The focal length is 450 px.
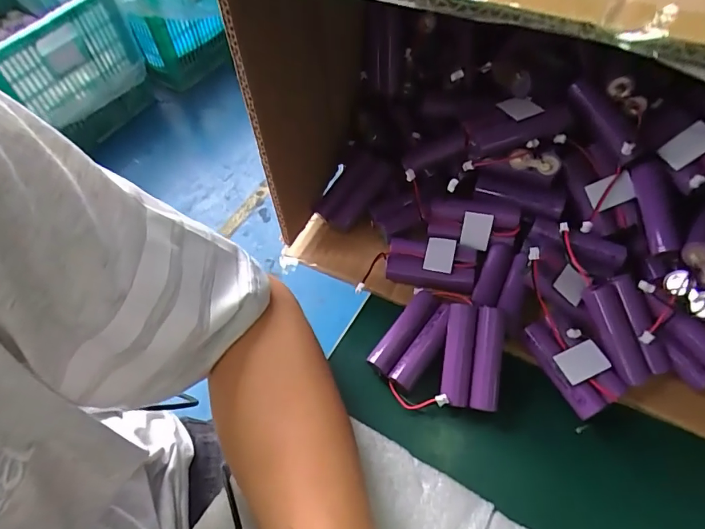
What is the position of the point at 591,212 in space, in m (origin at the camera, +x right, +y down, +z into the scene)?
(0.170, -0.037, 0.318)

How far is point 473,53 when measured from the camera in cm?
34.2

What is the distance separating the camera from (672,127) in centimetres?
30.8

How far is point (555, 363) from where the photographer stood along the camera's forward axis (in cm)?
28.9

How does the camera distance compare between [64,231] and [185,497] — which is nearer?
[64,231]

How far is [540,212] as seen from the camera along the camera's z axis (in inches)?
13.11

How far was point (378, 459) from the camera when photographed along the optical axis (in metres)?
0.275

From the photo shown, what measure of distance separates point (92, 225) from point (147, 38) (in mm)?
1563

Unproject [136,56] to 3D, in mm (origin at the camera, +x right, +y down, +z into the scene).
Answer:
(-739, -710, 1526)

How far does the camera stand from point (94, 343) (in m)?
0.213

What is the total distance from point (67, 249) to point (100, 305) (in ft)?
0.093

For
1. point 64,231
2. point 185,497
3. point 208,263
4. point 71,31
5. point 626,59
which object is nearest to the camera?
point 64,231

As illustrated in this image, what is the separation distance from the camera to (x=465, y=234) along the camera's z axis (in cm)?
34.3

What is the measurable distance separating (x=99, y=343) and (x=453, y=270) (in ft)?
0.750

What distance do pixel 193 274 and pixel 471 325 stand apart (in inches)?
6.92

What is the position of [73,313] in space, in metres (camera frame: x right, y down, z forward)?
(-0.122, 0.022, 0.196)

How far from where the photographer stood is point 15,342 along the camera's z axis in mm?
183

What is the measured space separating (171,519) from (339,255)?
0.287 metres

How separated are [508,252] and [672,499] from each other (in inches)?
7.12

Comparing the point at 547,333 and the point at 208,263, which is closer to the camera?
the point at 208,263

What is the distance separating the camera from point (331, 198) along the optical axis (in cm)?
37.9

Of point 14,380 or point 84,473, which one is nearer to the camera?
point 14,380

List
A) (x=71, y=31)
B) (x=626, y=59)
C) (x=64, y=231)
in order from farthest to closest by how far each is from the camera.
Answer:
1. (x=71, y=31)
2. (x=626, y=59)
3. (x=64, y=231)
